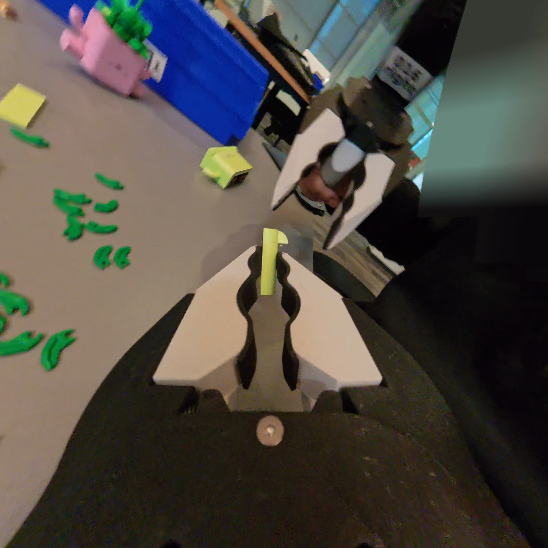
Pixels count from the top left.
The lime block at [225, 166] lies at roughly 28.0 cm from the camera.
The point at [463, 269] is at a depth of 22.6 cm.
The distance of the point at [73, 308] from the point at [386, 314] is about 27.5 cm.
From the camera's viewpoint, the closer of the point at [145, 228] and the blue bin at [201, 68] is the point at [145, 228].
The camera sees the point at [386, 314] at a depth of 26.3 cm.
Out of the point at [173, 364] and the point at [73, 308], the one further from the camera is the point at [73, 308].
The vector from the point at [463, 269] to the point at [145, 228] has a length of 29.3 cm.
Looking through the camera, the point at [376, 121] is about 19.9 cm away.
